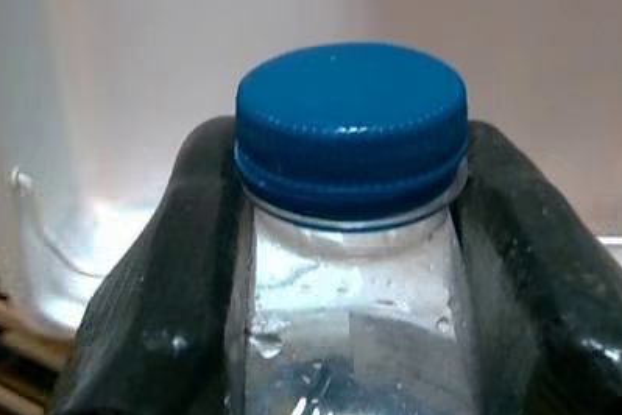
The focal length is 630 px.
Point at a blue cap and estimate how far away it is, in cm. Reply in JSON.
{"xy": [349, 128], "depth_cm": 6.7}
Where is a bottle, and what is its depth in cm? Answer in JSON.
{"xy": [357, 403], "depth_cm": 7.4}
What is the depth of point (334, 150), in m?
0.068
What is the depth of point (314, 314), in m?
0.076
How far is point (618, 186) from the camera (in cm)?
29.0
